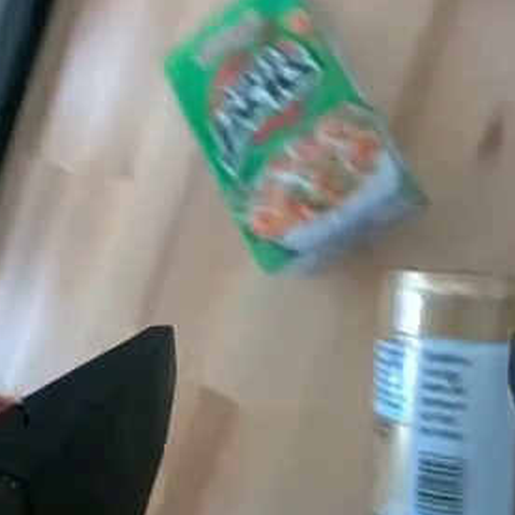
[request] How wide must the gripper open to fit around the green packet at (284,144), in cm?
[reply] 7.3cm
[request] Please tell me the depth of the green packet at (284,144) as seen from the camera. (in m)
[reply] 0.259m
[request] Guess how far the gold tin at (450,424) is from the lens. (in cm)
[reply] 21.1cm
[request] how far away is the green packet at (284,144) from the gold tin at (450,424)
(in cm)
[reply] 13.0cm
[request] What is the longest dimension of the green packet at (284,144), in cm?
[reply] 12.2cm
